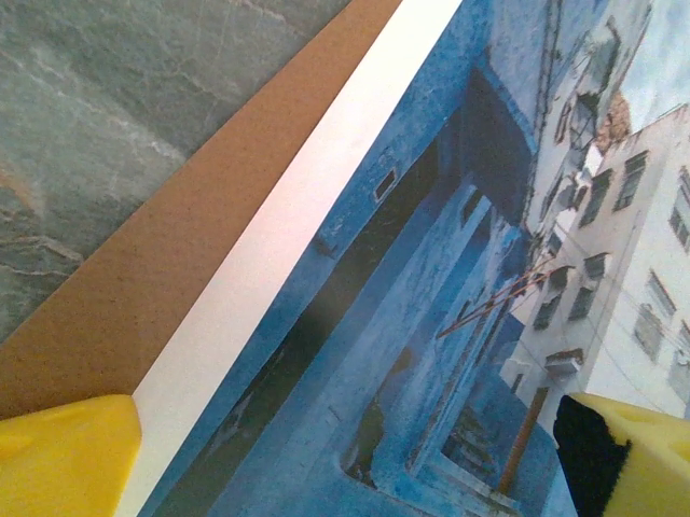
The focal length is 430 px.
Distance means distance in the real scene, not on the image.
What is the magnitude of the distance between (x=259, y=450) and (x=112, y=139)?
8.5 centimetres

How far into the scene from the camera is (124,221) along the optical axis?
9.5cm

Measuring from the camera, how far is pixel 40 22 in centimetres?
8.6

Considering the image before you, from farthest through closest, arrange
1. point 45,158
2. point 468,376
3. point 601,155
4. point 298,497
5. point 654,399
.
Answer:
point 654,399, point 601,155, point 468,376, point 298,497, point 45,158

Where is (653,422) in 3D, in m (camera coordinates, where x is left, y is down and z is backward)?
(-0.056, 0.029, -0.074)

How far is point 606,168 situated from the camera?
19.1 centimetres

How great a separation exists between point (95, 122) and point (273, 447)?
9.1 centimetres

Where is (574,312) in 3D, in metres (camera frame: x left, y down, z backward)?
(-0.101, 0.023, -0.182)

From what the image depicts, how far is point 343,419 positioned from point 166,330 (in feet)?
0.19

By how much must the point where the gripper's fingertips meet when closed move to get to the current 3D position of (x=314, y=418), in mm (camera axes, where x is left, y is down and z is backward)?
(8, 10, -26)

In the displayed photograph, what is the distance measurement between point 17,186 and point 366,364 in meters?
0.10

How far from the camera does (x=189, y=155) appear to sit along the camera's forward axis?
10.2 cm

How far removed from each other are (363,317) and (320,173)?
1.73 inches

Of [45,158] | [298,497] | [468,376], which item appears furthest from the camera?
[468,376]

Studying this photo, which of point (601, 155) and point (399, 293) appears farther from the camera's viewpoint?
point (601, 155)

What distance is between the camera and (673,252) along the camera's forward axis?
22.6cm

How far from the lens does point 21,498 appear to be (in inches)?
2.52

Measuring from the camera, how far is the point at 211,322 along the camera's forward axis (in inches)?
4.09

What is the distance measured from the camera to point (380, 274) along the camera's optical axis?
0.13 metres

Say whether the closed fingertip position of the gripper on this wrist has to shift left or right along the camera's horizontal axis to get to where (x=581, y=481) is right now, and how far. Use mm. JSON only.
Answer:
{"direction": "right", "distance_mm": 47}

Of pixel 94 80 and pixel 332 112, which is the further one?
pixel 332 112

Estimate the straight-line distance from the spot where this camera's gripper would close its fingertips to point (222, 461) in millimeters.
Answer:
38

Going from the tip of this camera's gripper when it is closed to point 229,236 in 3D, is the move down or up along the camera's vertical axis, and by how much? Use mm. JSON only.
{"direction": "up", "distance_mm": 41}

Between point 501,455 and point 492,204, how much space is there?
96mm

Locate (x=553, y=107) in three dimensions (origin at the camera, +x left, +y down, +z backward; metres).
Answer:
(-0.086, -0.061, -0.169)

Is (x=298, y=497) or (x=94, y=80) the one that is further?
(x=298, y=497)

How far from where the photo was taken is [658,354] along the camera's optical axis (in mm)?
221
